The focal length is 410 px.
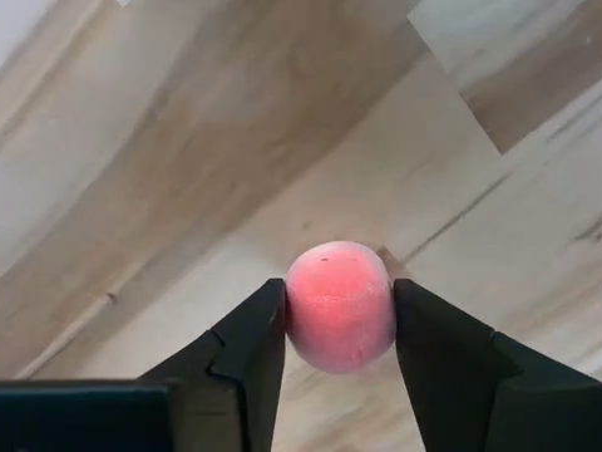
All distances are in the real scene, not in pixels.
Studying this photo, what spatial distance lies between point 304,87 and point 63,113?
6.1 centimetres

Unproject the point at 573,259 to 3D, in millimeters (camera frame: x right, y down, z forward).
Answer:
(83, 10, 122)

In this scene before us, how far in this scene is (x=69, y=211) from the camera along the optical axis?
11.4 cm

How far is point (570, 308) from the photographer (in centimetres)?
12.9

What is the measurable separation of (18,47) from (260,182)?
65mm

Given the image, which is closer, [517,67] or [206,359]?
[206,359]

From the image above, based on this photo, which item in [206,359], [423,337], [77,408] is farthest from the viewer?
[423,337]

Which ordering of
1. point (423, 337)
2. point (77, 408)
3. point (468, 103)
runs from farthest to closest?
point (468, 103)
point (423, 337)
point (77, 408)

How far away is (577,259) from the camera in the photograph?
12.2 cm

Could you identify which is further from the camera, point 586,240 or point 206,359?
point 586,240

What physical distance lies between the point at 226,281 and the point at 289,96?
0.057m

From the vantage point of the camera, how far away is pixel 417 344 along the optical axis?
0.283ft

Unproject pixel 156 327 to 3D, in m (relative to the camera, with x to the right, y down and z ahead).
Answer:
(-0.046, 0.032, 0.130)

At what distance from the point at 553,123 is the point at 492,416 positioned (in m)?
0.081

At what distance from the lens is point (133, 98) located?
10.2cm

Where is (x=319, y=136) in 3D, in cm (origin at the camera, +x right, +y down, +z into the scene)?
(0.5, -2.3, 10.6)

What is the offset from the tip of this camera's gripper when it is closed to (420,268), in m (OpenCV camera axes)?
(0.024, -0.007, 0.013)

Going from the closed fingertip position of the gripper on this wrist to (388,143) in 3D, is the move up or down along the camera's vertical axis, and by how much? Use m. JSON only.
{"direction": "up", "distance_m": 0.042}

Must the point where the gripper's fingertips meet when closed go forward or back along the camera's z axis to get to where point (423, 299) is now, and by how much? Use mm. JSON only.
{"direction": "back", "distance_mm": 18}

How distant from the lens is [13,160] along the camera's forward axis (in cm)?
10.8

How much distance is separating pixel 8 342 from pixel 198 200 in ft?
0.270

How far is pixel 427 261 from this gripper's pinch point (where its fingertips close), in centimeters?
3.0

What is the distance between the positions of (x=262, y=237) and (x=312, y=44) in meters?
0.053

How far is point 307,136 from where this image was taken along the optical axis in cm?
10.6

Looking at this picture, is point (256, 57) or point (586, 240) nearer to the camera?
point (256, 57)

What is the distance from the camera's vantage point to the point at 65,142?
10.6 cm

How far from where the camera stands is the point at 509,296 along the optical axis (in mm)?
127
